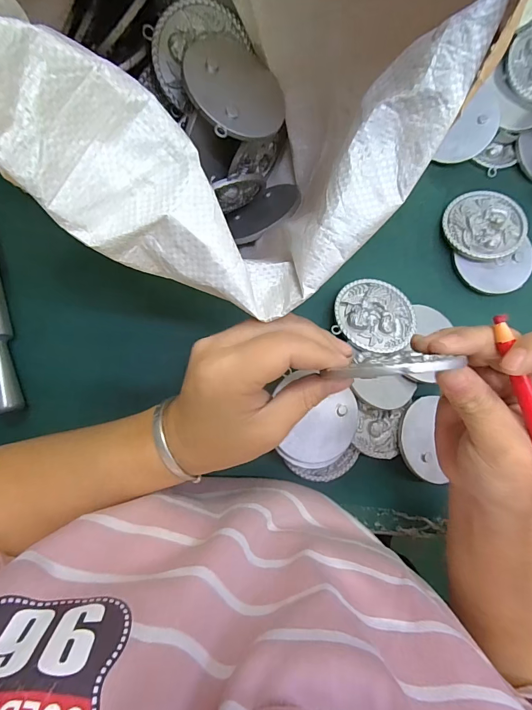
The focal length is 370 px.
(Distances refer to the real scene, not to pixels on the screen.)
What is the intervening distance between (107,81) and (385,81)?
122mm

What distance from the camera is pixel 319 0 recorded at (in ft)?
0.734

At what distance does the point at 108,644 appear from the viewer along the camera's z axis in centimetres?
13.8

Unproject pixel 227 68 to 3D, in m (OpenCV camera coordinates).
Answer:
(-0.026, -0.195, 0.256)

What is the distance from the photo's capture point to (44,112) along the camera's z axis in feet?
0.453

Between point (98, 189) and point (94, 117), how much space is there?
0.089 ft

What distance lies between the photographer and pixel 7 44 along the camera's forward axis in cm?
11.9

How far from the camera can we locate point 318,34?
0.776 ft

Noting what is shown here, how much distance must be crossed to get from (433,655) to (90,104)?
28.7 centimetres

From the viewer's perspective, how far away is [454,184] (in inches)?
14.80

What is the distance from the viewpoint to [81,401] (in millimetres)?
319

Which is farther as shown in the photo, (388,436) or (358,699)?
(388,436)

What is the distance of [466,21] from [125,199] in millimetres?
156

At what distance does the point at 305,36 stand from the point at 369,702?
1.166 ft

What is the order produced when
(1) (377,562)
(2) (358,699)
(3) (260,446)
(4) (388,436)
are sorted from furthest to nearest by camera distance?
1. (4) (388,436)
2. (1) (377,562)
3. (3) (260,446)
4. (2) (358,699)

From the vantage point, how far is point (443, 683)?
17.0 centimetres

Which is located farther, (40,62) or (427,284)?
(427,284)

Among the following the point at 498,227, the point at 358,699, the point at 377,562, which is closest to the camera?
the point at 358,699

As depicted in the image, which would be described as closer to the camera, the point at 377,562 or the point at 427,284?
the point at 377,562

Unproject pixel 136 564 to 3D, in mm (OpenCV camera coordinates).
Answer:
(-65, 105, 188)

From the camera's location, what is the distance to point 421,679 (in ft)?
0.567

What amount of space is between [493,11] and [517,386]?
0.163 meters

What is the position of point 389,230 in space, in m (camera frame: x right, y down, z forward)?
(0.119, -0.120, 0.360)
